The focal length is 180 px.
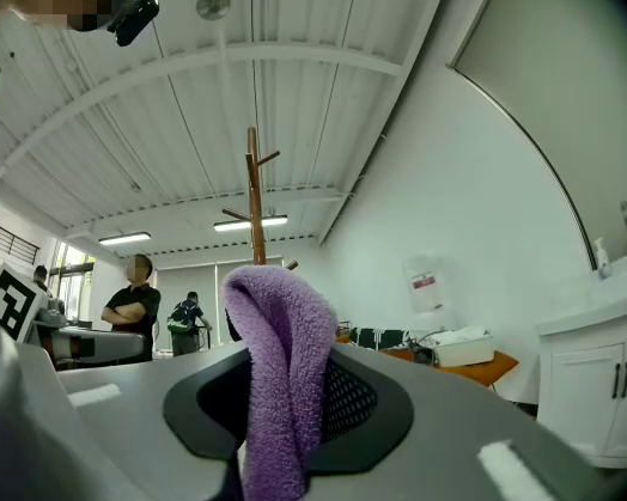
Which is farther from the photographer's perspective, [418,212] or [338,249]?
[338,249]

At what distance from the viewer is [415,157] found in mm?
1536

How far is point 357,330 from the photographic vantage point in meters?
2.950

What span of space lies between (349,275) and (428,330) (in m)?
1.970

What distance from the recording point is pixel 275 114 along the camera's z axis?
1531mm

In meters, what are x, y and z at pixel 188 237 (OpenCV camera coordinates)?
(-2.606, -0.289, 3.266)

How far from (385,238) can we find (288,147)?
159.2cm

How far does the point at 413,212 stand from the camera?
1.707 m

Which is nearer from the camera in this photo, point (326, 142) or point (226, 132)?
point (226, 132)

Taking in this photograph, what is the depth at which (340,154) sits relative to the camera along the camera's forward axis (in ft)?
7.237

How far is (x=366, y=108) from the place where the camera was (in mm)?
1621

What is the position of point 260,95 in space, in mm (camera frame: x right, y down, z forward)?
(-445, -1421, 1305)

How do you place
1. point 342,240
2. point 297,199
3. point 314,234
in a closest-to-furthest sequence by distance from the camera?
point 297,199, point 342,240, point 314,234

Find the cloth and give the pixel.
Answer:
(281,347)

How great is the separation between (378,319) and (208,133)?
310.5 cm

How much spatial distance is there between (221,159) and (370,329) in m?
3.065

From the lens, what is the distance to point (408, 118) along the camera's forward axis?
1.482 meters

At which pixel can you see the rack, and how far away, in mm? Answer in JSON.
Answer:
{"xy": [253, 191], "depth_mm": 478}

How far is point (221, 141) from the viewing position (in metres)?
1.642
